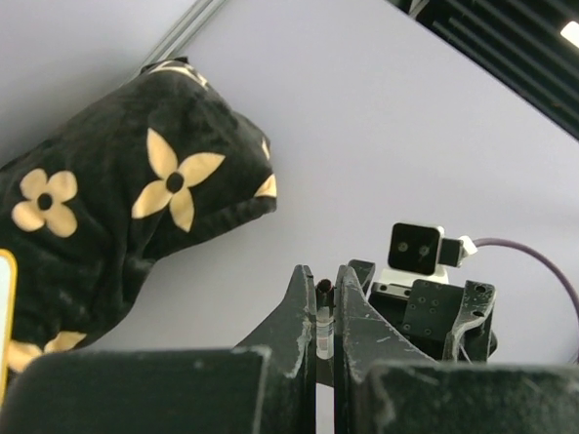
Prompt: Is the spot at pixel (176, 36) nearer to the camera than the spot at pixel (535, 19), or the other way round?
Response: The spot at pixel (176, 36).

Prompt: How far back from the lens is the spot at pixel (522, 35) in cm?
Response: 239.3 centimeters.

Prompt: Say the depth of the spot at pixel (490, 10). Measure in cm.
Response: 240.5 centimeters.

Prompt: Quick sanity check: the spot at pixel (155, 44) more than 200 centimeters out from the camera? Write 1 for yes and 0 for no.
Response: 0

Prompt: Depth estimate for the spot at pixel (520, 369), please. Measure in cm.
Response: 3.3 centimeters.

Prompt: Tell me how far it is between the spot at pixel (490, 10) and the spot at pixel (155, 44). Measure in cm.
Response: 228.6 centimeters.

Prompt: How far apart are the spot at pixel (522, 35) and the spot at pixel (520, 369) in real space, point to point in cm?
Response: 294.5 centimeters.

